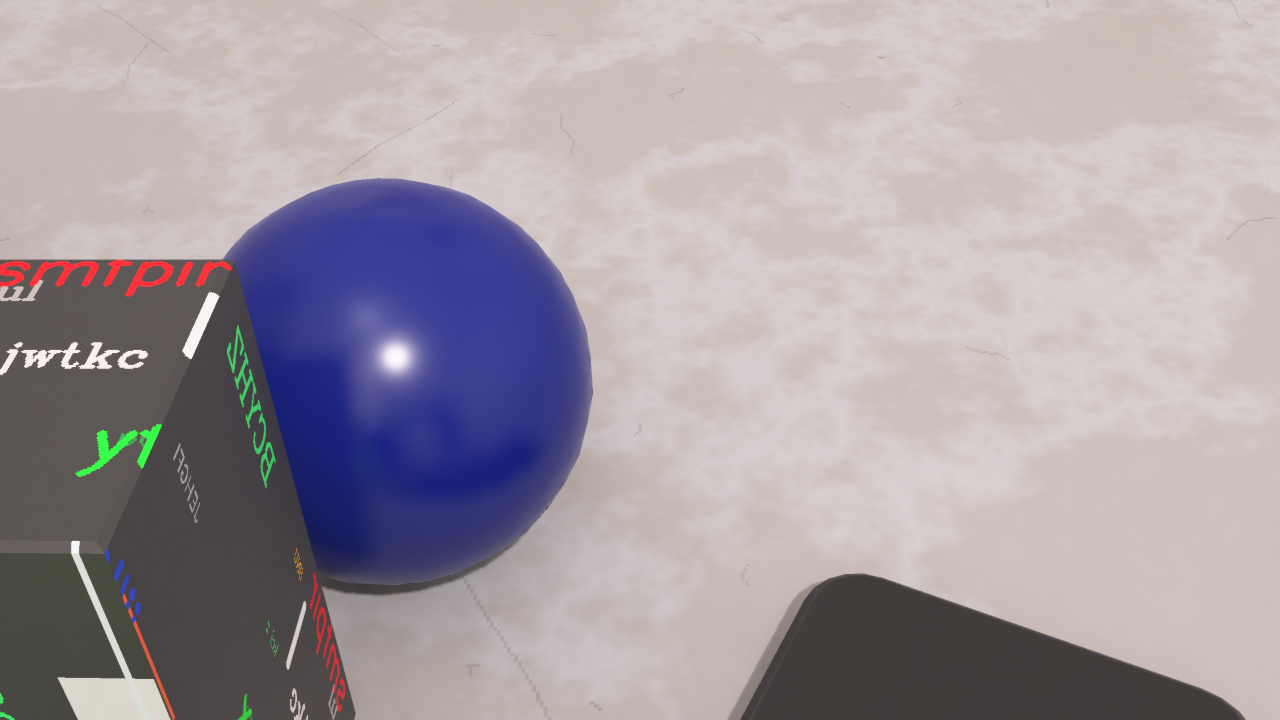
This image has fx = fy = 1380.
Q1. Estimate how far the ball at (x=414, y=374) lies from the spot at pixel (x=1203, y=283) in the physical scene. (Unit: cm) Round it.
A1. 18 cm

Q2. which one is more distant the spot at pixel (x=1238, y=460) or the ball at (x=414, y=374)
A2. the spot at pixel (x=1238, y=460)

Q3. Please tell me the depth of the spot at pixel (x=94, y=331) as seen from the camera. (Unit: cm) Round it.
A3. 15 cm

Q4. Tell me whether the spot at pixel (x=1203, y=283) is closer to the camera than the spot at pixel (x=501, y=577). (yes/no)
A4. no

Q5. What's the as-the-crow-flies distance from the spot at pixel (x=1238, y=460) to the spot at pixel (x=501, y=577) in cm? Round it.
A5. 14 cm

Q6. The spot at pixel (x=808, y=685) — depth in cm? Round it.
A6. 21 cm

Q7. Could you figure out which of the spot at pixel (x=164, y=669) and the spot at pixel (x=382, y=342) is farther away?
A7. the spot at pixel (x=382, y=342)

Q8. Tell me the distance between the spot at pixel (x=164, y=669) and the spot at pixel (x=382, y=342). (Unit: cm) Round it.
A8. 7 cm

